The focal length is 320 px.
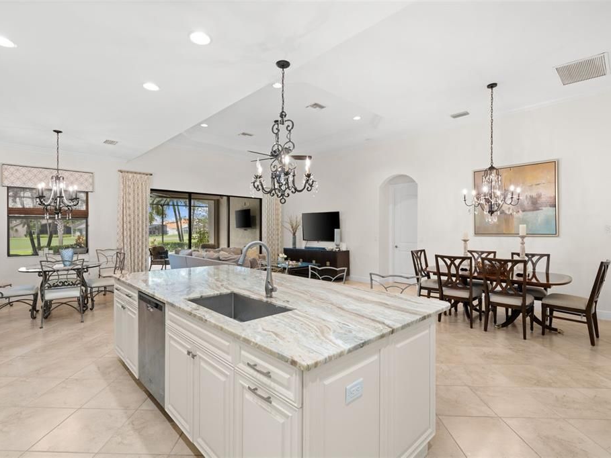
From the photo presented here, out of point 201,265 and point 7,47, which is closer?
point 7,47

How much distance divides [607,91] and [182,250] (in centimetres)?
753

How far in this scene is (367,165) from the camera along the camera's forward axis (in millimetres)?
7392

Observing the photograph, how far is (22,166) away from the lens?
5.81 m

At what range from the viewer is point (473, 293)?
413 cm

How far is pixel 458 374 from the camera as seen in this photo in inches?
112

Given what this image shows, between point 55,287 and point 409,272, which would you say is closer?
point 55,287

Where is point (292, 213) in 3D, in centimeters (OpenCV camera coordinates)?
(-40, -46, 917)

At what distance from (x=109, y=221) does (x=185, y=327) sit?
6.10 metres

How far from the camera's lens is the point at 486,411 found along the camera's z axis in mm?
2280

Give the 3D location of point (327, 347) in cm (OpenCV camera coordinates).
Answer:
(8, 47, 126)

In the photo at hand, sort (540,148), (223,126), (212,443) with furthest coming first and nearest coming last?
(223,126)
(540,148)
(212,443)

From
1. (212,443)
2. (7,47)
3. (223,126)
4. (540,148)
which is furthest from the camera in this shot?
(223,126)

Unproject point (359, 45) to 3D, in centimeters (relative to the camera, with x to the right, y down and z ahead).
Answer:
(56, -189, 326)

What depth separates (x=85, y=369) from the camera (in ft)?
9.52

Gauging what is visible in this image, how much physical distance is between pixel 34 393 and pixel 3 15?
9.67ft

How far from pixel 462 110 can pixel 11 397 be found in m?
6.43

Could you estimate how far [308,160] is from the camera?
3.64 meters

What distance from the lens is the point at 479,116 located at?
5.41 metres

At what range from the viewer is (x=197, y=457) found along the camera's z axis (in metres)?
1.81

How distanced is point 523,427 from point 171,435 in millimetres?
2305

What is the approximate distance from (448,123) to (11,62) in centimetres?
615

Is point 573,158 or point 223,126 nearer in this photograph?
point 573,158
